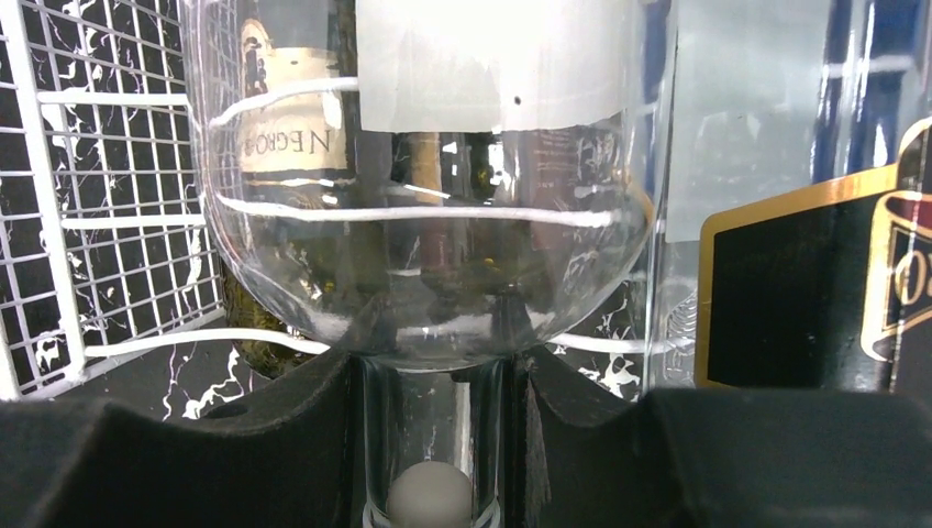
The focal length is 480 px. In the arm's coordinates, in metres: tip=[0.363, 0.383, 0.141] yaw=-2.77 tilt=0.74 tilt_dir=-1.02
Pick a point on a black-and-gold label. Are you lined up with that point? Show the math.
Black-and-gold label: at (817, 264)
Where the gripper would land if lowered vertically: (441, 325)
Error right in the image ≈ 0.078 m
Error up in the image ≈ 0.027 m
Image right, in the arm's axes = (cos(yaw), sin(yaw)) = (cos(-2.77), sin(-2.77)) = (-0.932, -0.363)
Image up, in the arm's axes = (-sin(yaw), cos(yaw)) = (0.363, -0.932)
Move = error right × image right + error up × image up = 0.078 × (-0.932, -0.363) + 0.027 × (0.363, -0.932) = (-0.063, -0.053) m
New position = tip + move = (0.363, 0.383) + (-0.063, -0.053) = (0.300, 0.330) m
Distance to move = √((-0.063)² + (-0.053)²) = 0.082 m
Lined up (within 0.02 m)? 0.082 ≥ 0.02, so no
